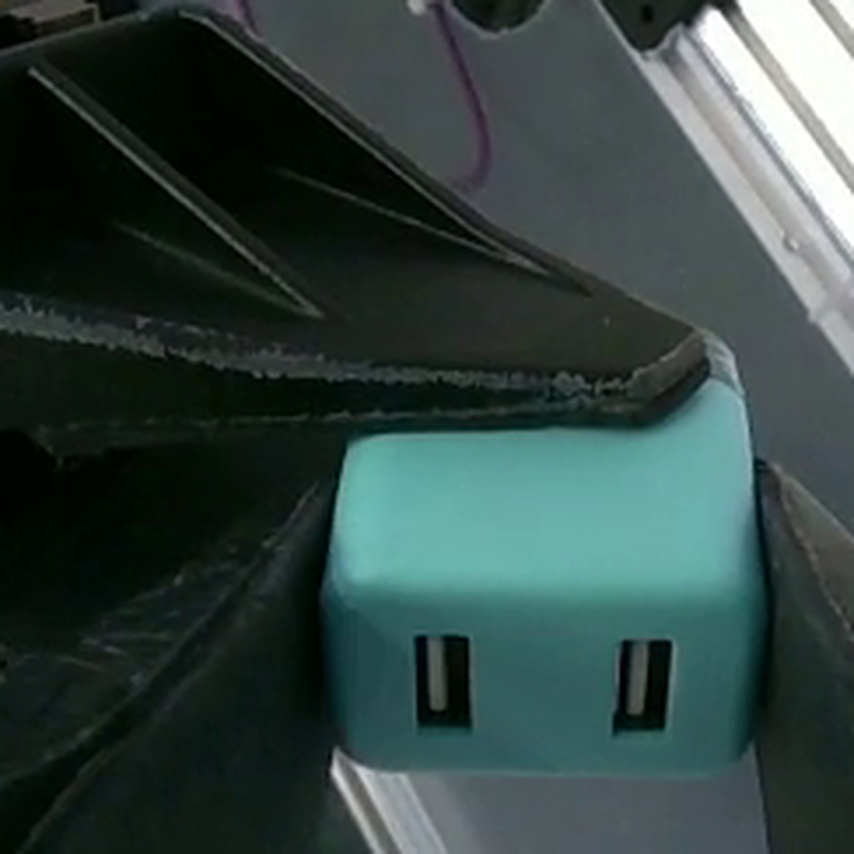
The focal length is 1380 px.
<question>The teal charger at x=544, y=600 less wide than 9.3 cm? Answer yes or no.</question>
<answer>yes</answer>
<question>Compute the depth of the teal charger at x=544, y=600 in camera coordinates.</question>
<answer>I'd estimate 119 mm.</answer>
